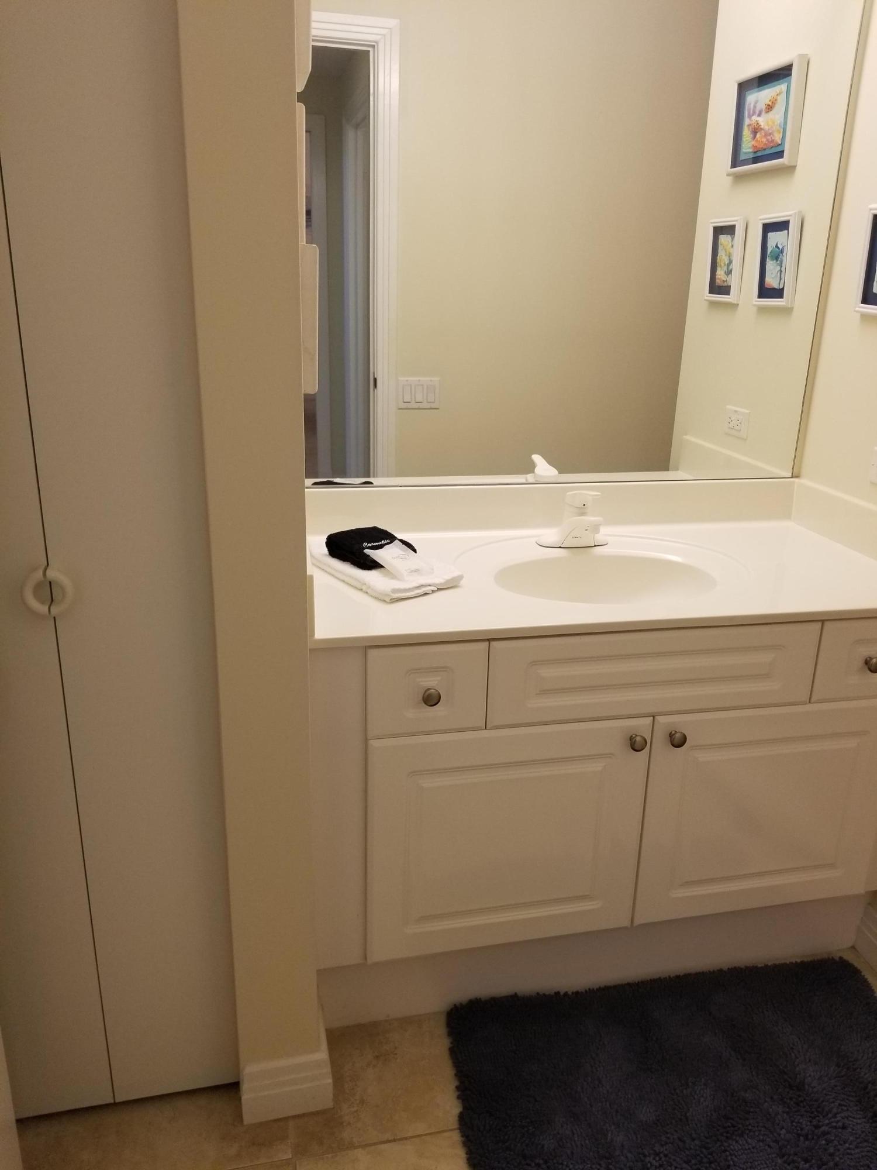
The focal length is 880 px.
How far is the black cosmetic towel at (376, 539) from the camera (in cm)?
157.8
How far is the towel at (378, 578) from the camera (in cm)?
156.5
